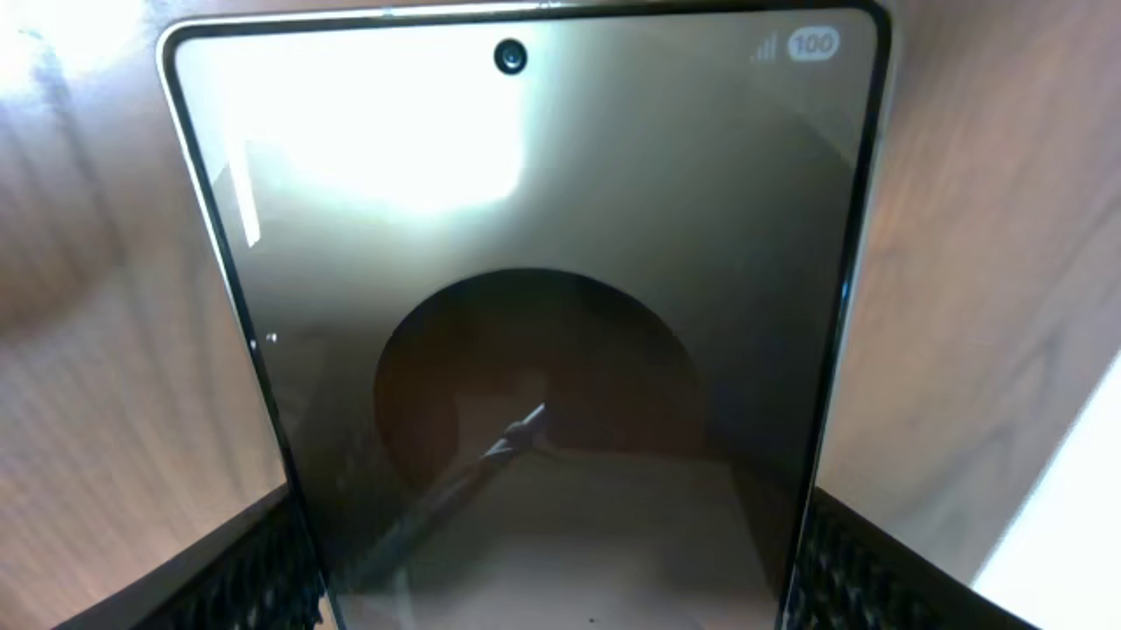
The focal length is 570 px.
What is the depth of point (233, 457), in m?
0.238
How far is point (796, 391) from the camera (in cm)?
8.0
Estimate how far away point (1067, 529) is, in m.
0.530
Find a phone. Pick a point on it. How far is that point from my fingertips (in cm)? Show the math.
Where the fingertips would meet: pixel (559, 517), depth ≈ 9.5 cm
Phone: pixel (535, 191), depth ≈ 7.1 cm
Ahead = object depth − fingertip depth = 7.1 − 9.5 = -2.4 cm
Right of the fingertips ≈ -0.3 cm
Down from the fingertips ≈ -4.9 cm
Total distance = √(ahead² + right² + down²) = √((-2.4)² + (-0.3)² + (-4.9)²) = 5.5 cm
